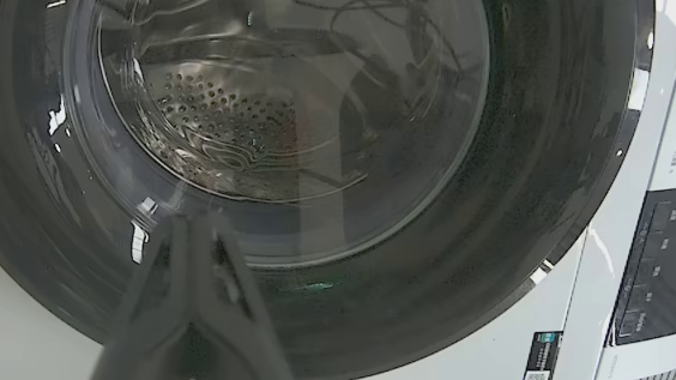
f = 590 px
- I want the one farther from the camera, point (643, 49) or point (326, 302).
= point (326, 302)
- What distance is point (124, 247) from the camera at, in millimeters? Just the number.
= 426
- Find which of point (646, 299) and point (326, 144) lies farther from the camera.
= point (646, 299)
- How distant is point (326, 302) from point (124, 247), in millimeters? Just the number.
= 157
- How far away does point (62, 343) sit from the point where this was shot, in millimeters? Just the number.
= 490
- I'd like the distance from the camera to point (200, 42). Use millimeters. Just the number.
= 398
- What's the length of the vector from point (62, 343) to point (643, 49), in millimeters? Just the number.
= 479
